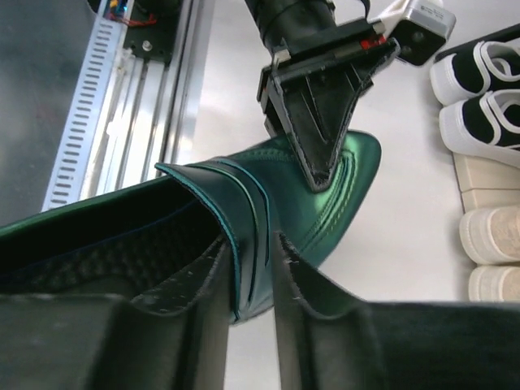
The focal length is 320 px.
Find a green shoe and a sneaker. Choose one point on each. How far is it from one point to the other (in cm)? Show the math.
Green shoe: at (239, 205), depth ≈ 15.3 cm
Sneaker: at (490, 231), depth ≈ 41.1 cm
Offset in the image plane ≈ 31.3 cm
Depth offset = 41.1 - 15.3 = 25.8 cm
Distance = √(offset in the image plane² + depth offset²) = √(31.3² + 25.8²) = 40.6 cm
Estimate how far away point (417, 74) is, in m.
0.560
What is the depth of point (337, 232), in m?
0.227
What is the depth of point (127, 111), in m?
0.444
